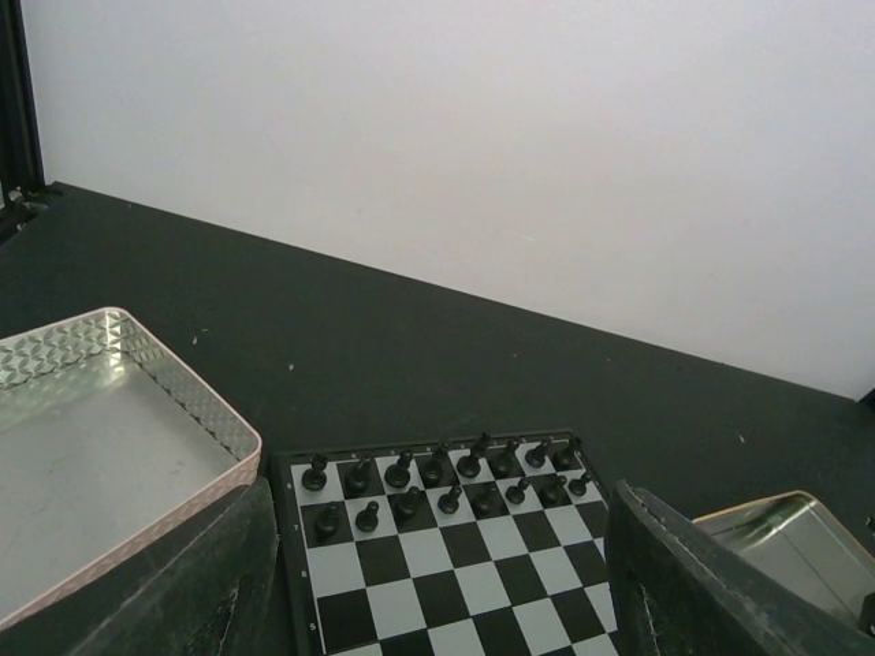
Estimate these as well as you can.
Laterally, the board near (509, 581) lies away from the gripper tips by 0.04 metres to the right.
Judging by the wrist camera, the tool tip reaches alignment with the board near (509, 581) by moving down.
